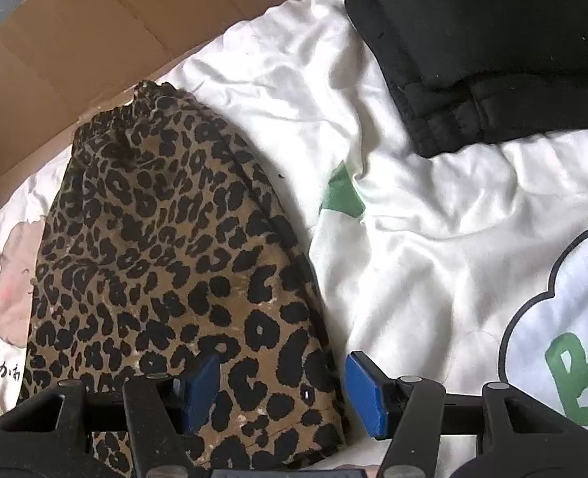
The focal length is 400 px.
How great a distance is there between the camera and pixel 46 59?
0.482m

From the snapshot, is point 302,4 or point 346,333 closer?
point 346,333

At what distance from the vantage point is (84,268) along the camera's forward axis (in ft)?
1.031

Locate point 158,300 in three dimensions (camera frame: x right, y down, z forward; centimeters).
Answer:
(-9.3, 4.2, 26.4)

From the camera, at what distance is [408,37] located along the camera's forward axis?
0.864ft

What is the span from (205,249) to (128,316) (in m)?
0.079

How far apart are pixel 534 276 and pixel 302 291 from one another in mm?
131

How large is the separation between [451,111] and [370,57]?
107 millimetres

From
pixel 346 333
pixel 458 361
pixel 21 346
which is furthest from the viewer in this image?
pixel 21 346

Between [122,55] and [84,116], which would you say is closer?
[122,55]

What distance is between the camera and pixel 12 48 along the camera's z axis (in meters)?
0.451

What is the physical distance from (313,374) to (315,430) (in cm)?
3.0

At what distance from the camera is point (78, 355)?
0.972ft

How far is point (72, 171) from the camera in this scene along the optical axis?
38.1 centimetres

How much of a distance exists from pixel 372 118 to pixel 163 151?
7.41 inches

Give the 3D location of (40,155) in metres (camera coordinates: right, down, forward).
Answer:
(-0.453, -0.157, 0.612)

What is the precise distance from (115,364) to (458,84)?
31.3cm

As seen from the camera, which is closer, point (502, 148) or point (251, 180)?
point (502, 148)

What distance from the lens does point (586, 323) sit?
16.5cm

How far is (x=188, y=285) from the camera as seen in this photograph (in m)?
0.259

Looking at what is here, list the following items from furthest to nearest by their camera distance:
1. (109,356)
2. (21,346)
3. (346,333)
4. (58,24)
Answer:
(58,24) → (21,346) → (109,356) → (346,333)

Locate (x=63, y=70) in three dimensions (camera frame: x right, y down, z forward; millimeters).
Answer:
(-348, -263, 503)

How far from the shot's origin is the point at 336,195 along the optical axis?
10.25 inches
